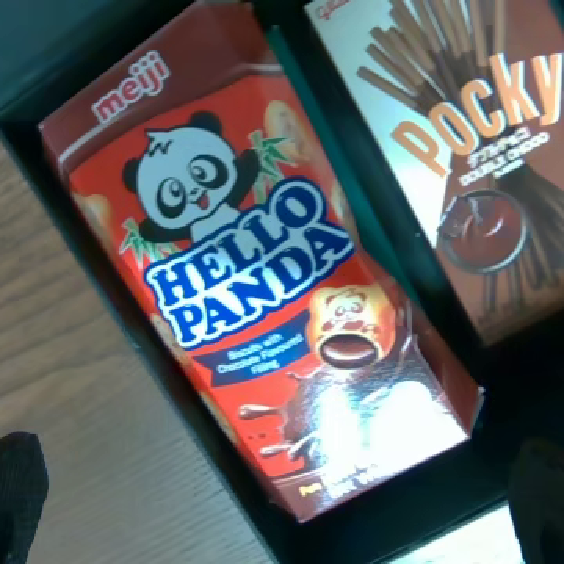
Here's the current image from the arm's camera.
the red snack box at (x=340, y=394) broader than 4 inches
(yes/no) no
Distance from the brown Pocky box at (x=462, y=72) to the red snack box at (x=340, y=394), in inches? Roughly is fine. 5 inches
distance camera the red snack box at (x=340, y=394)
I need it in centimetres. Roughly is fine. 14 centimetres
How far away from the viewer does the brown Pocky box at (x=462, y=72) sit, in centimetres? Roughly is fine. 18 centimetres
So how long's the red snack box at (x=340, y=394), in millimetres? 138 millimetres
